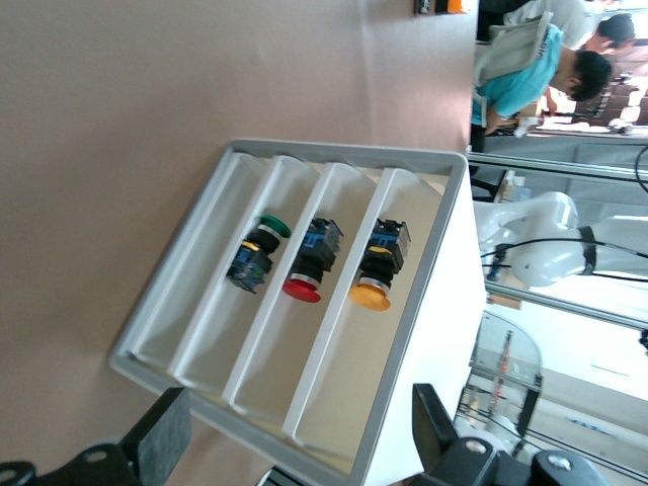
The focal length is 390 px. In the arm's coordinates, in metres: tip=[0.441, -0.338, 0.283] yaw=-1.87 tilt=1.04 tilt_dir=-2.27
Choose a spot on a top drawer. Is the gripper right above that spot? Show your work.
Top drawer: at (400, 354)
Going straight down, the gripper lands at: (5, 248)
Error right in the picture ≈ 0.117 m
Error up in the picture ≈ -0.063 m
Picture right, in the arm's axes = (cos(yaw), sin(yaw)) = (cos(-1.87), sin(-1.87)) = (-0.295, -0.956)
Picture up, in the arm's axes = (-sin(yaw), cos(yaw)) = (0.956, -0.295)
Move = error right * picture right + error up * picture up = 0.117 * (-0.295, -0.956) + (-0.063) * (0.956, -0.295) = (-0.095, -0.093) m
New position = tip + move = (0.441, -0.338) + (-0.095, -0.093) = (0.346, -0.431) m
Distance to move = sqrt((-0.095)^2 + (-0.093)^2) = 0.133 m
Lined up (within 0.02 m)? 0.133 >= 0.02, so no
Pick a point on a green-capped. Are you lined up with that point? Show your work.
Green-capped: at (257, 253)
Going straight down, the gripper lands at: (5, 248)
Error right in the picture ≈ 0.161 m
Error up in the picture ≈ -0.043 m
Picture right, in the arm's axes = (cos(yaw), sin(yaw)) = (cos(-1.87), sin(-1.87)) = (-0.295, -0.956)
Picture up, in the arm's axes = (-sin(yaw), cos(yaw)) = (0.956, -0.295)
Move = error right * picture right + error up * picture up = 0.161 * (-0.295, -0.956) + (-0.043) * (0.956, -0.295) = (-0.089, -0.141) m
New position = tip + move = (0.441, -0.338) + (-0.089, -0.141) = (0.352, -0.479) m
Distance to move = sqrt((-0.089)^2 + (-0.141)^2) = 0.167 m
Lined up (within 0.02 m)? 0.167 >= 0.02, so no
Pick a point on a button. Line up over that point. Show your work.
Button: at (373, 276)
Going straight down, the gripper lands at: (5, 248)
Error right in the picture ≈ 0.171 m
Error up in the picture ≈ -0.039 m
Picture right, in the arm's axes = (cos(yaw), sin(yaw)) = (cos(-1.87), sin(-1.87)) = (-0.295, -0.956)
Picture up, in the arm's axes = (-sin(yaw), cos(yaw)) = (0.956, -0.295)
Move = error right * picture right + error up * picture up = 0.171 * (-0.295, -0.956) + (-0.039) * (0.956, -0.295) = (-0.088, -0.152) m
New position = tip + move = (0.441, -0.338) + (-0.088, -0.152) = (0.353, -0.490) m
Distance to move = sqrt((-0.088)^2 + (-0.152)^2) = 0.176 m
Lined up to begin with (within 0.02 m)? 0.176 >= 0.02, so no
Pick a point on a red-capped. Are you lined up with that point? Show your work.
Red-capped: at (308, 274)
Going straight down, the gripper lands at: (5, 248)
Error right in the picture ≈ 0.158 m
Error up in the picture ≈ -0.048 m
Picture right, in the arm's axes = (cos(yaw), sin(yaw)) = (cos(-1.87), sin(-1.87)) = (-0.295, -0.956)
Picture up, in the arm's axes = (-sin(yaw), cos(yaw)) = (0.956, -0.295)
Move = error right * picture right + error up * picture up = 0.158 * (-0.295, -0.956) + (-0.048) * (0.956, -0.295) = (-0.092, -0.137) m
New position = tip + move = (0.441, -0.338) + (-0.092, -0.137) = (0.349, -0.475) m
Distance to move = sqrt((-0.092)^2 + (-0.137)^2) = 0.165 m
Lined up (within 0.02 m)? 0.165 >= 0.02, so no
